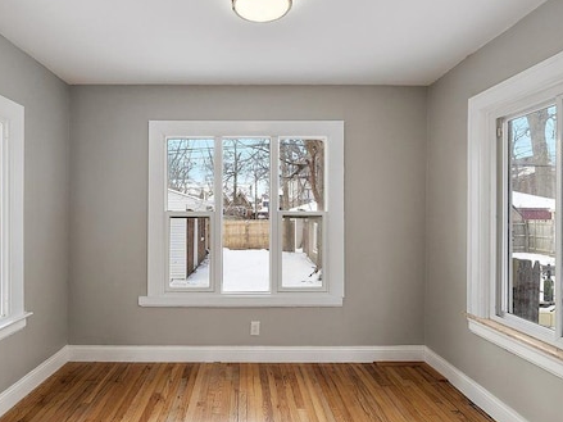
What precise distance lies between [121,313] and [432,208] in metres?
2.97

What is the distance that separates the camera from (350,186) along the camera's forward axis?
4.07 m

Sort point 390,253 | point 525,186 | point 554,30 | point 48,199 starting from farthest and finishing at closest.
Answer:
point 390,253
point 48,199
point 525,186
point 554,30

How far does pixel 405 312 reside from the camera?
413 centimetres

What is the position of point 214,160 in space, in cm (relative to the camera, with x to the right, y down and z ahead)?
(-62, -46, 401)

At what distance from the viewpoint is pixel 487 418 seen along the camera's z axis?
299 cm

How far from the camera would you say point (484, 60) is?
10.4 feet

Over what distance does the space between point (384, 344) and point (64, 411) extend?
2.72 meters

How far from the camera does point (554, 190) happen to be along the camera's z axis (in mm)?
2644

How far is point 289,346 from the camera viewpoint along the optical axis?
401 cm

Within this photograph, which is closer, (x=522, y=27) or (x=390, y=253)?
(x=522, y=27)

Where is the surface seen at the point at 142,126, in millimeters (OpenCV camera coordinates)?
(-1267, -771, 3926)

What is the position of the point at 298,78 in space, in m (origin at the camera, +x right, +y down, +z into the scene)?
(0.14, -1.14, 3.82)

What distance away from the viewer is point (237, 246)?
4042 mm

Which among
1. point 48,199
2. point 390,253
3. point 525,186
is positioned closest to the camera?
point 525,186

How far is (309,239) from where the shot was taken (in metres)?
4.10

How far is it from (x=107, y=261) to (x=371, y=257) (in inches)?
95.5

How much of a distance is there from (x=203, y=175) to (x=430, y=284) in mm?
2293

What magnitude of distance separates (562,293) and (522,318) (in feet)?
1.65

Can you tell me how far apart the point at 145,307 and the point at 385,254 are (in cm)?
225

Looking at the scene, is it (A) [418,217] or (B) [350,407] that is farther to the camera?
(A) [418,217]

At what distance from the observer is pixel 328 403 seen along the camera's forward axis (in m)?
3.16
